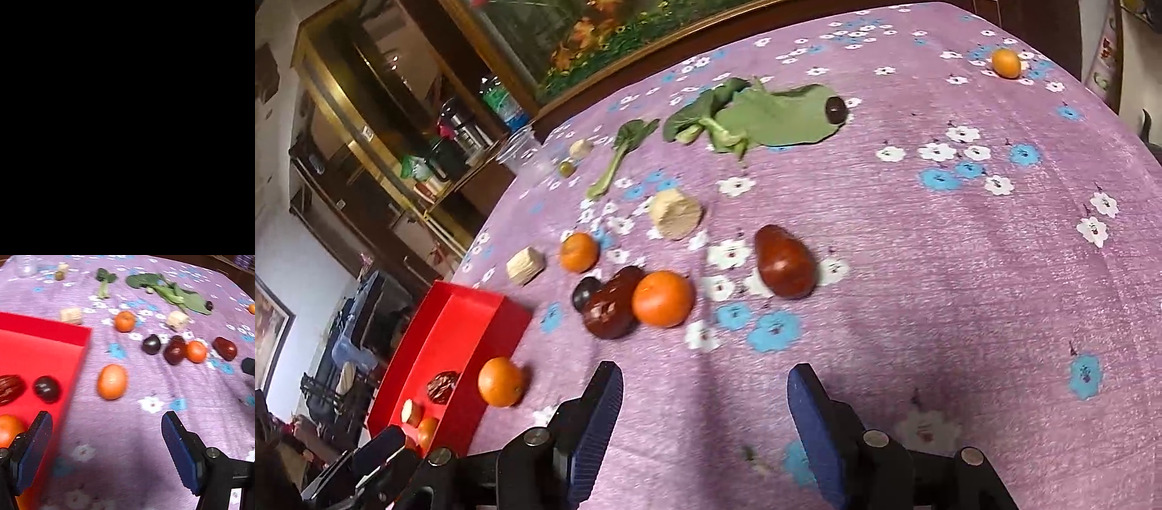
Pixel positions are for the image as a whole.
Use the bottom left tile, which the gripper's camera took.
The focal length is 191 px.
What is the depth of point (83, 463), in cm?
15.5
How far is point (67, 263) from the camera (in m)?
0.510
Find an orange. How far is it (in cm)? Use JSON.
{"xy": [111, 381], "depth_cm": 18.7}
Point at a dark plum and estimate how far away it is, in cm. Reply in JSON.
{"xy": [46, 388], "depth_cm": 18.2}
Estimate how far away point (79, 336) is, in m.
0.245
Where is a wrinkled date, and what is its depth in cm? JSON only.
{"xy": [4, 389], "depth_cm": 17.3}
